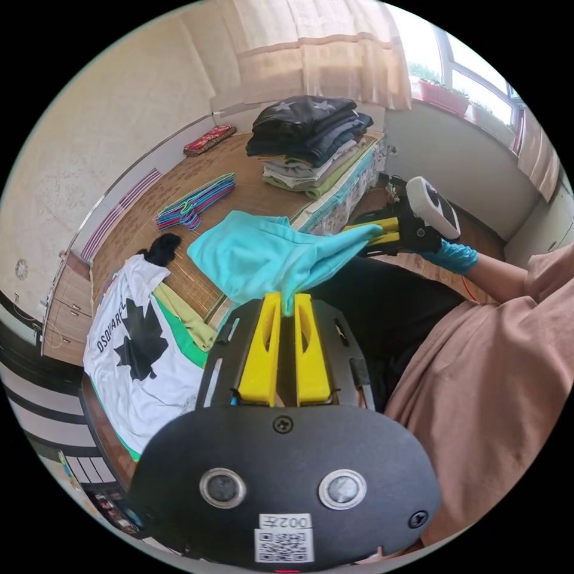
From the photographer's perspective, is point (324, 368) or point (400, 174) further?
point (400, 174)

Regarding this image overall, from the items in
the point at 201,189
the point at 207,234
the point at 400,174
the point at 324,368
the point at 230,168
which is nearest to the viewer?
the point at 324,368

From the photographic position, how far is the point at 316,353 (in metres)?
0.077

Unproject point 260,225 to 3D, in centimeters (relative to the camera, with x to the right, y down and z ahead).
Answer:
(-9.7, -21.8, 51.8)

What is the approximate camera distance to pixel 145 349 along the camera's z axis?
358 mm

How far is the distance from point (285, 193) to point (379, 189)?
1181 mm

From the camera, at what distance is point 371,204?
1189mm

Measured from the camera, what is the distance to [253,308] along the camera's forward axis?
0.103 meters

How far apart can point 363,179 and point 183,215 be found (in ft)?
3.161

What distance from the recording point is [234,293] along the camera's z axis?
41.3cm

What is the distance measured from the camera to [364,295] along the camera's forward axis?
0.315 metres

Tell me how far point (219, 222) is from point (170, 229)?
33.0 cm

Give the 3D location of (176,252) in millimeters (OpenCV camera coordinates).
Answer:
(-473, -166, 592)

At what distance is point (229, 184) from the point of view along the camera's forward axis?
664 mm

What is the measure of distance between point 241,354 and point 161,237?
29.24 inches

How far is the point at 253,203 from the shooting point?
2.040 ft

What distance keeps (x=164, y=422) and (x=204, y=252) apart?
1.839ft

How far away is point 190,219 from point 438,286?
0.834 m

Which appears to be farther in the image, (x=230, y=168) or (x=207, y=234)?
(x=230, y=168)

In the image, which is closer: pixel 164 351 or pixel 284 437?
pixel 284 437

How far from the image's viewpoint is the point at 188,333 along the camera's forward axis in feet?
1.240

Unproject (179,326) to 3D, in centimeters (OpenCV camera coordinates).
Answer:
(-29.7, 9.0, 38.7)

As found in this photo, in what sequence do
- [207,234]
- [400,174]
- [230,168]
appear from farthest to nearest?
[400,174]
[230,168]
[207,234]
